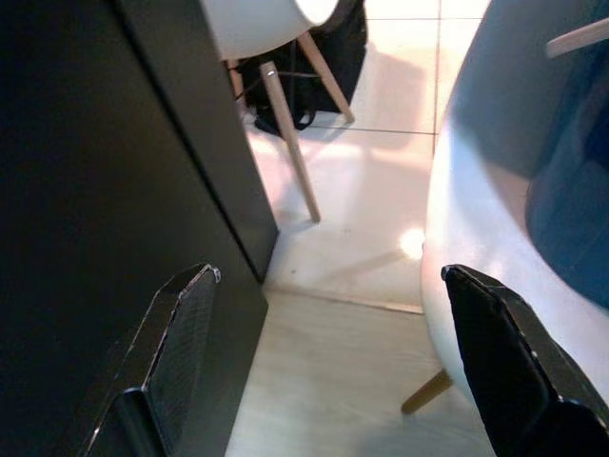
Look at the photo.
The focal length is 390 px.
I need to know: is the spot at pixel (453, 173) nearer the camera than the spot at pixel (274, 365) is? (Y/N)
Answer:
Y.
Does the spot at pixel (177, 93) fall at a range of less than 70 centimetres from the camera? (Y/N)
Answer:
Y.
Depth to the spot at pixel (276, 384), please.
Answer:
82.3 centimetres.
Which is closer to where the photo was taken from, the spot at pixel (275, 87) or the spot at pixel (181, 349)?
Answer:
The spot at pixel (181, 349).
